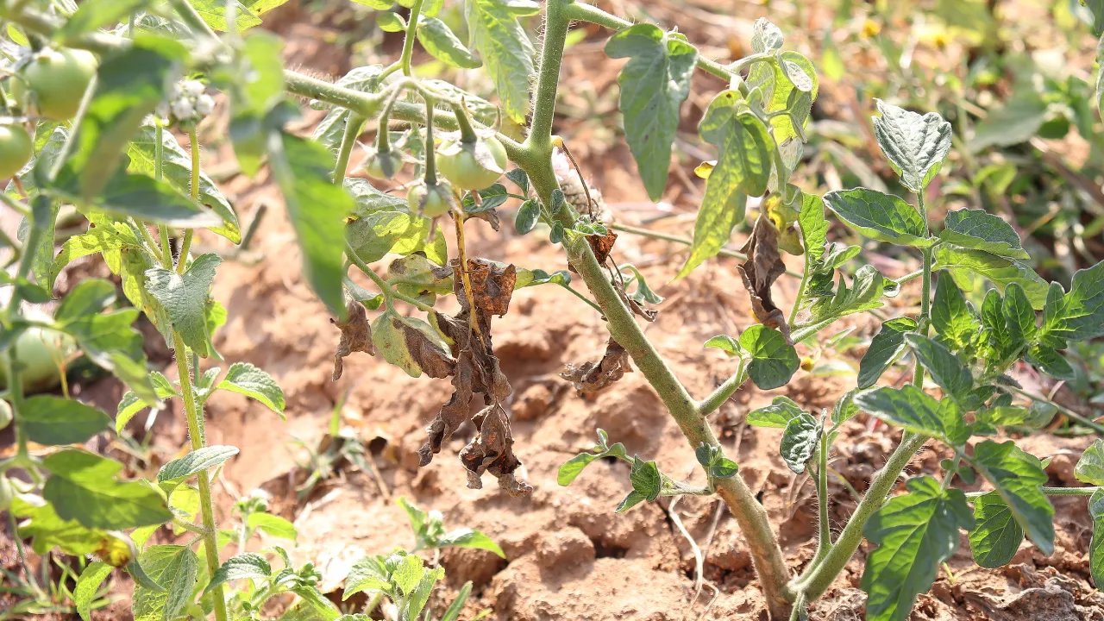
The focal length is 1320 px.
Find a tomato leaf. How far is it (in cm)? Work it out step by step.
Location: (653, 97)
Opposite edges: (649, 23), (655, 200)
Apparent size = sqrt((655 - 649)^2 + (200 - 23)^2) = 177 px
True size: about 7.4 cm
Depth = focal length * true size / apparent size = 1320 * 7.4 / 177 = 55.2 cm
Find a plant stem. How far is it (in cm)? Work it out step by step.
Location: (858, 521)
Opposite edges: (807, 596), (917, 435)
Apparent size = sqrt((917 - 807)^2 + (596 - 435)^2) = 195 px
True size: about 9.8 cm
Depth = focal length * true size / apparent size = 1320 * 9.8 / 195 = 66.3 cm
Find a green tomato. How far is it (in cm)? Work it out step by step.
Location: (55, 82)
Opposite edges: (19, 101), (95, 59)
Apparent size = sqrt((95 - 19)^2 + (101 - 59)^2) = 87 px
True size: about 3.4 cm
Depth = focal length * true size / apparent size = 1320 * 3.4 / 87 = 51.6 cm
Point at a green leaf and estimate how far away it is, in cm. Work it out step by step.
Location: (729, 175)
Opposite edges: (682, 276), (737, 93)
Apparent size = sqrt((737 - 682)^2 + (276 - 93)^2) = 191 px
True size: about 8.2 cm
Depth = focal length * true size / apparent size = 1320 * 8.2 / 191 = 56.7 cm
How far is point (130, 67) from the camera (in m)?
0.470
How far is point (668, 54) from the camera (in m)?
0.569
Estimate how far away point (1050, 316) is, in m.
0.622
